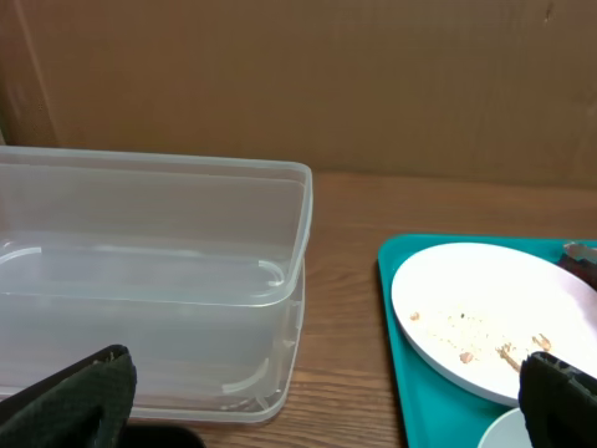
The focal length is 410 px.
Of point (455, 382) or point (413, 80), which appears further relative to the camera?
point (413, 80)

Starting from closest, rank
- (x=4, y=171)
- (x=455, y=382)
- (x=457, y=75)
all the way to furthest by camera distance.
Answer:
1. (x=455, y=382)
2. (x=4, y=171)
3. (x=457, y=75)

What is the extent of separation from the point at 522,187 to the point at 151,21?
56.2 centimetres

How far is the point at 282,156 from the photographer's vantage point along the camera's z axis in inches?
23.90

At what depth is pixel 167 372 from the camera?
288 millimetres

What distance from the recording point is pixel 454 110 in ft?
1.787

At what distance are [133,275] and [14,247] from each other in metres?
0.137

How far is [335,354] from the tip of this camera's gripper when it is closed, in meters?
0.225

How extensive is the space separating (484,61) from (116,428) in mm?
569

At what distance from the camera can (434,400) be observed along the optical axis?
270 millimetres

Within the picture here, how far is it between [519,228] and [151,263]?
421mm

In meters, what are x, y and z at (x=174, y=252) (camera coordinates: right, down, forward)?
(-0.125, 0.029, 0.421)

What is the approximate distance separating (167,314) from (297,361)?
10.7 centimetres

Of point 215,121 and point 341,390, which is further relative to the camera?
point 215,121

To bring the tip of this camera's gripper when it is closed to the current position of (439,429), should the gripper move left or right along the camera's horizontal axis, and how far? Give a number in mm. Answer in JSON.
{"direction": "right", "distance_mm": 84}

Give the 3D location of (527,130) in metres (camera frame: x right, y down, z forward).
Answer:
(0.325, -0.133, 0.547)

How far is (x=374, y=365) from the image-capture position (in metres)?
0.300

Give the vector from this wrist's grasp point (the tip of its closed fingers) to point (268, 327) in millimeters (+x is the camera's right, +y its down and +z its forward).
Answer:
(-25, 30, 158)

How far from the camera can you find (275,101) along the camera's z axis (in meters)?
0.567

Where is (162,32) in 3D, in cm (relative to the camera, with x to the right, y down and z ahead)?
(-17.6, -24.8, 53.8)

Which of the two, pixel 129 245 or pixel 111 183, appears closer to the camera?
pixel 111 183

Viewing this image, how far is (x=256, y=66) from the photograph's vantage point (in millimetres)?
547

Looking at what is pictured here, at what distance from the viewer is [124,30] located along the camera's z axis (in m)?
0.542

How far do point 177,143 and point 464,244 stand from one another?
43.5cm

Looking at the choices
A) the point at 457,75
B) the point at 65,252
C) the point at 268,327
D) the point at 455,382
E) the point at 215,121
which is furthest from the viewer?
the point at 215,121

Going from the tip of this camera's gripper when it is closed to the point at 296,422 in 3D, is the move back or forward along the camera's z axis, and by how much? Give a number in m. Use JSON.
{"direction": "forward", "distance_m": 0.165}

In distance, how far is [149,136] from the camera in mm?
614
